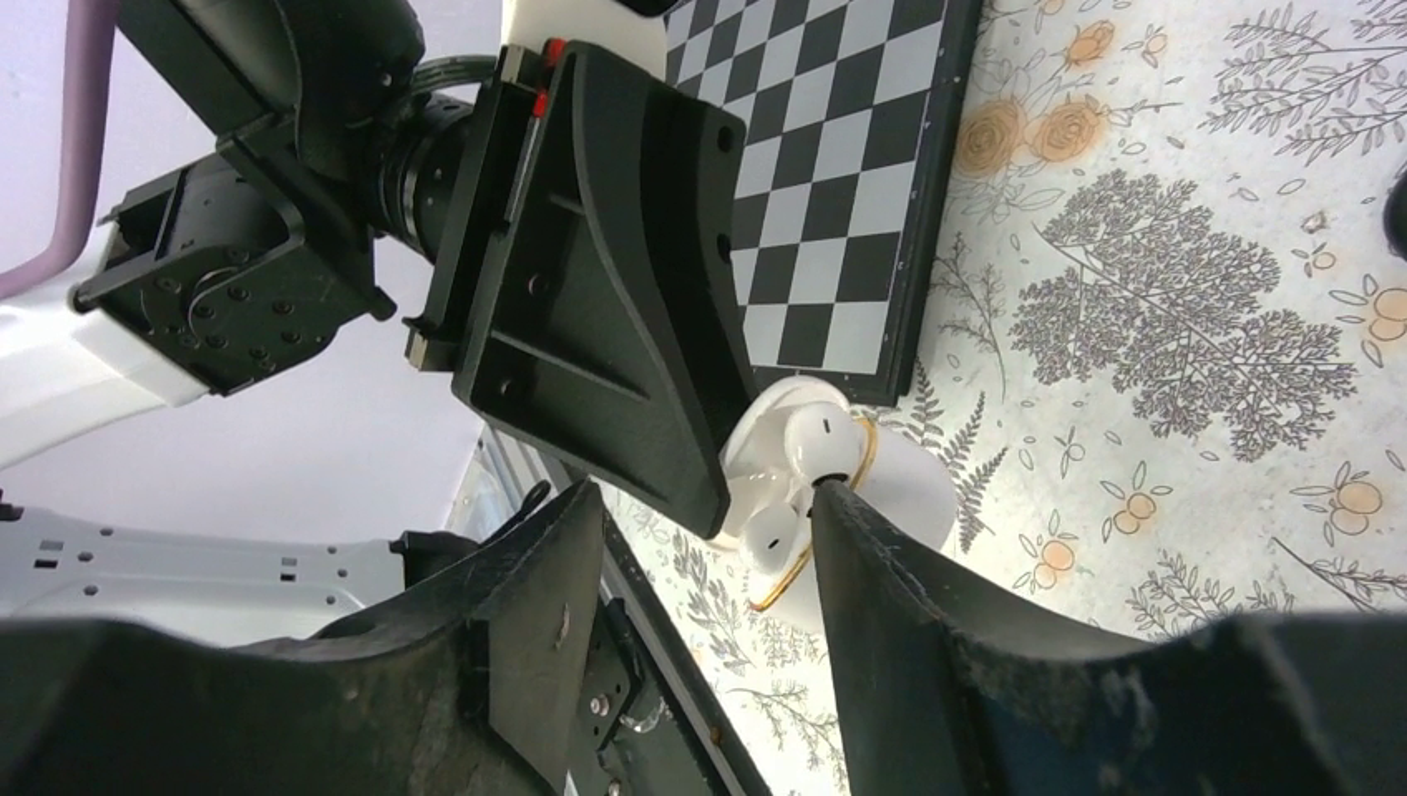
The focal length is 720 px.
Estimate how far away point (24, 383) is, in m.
0.248
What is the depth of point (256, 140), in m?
0.219
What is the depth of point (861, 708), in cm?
10.0
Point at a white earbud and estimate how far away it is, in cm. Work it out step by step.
Pixel: (823, 435)
Endpoints: (786, 449), (864, 434)
Size in the image = √((864 - 786)² + (449 - 434)²) = 79 px
Physical size ≈ 1.8 cm
Depth = focal length · physical size / size in the image = 720 · 1.8 / 79 = 16.4 cm
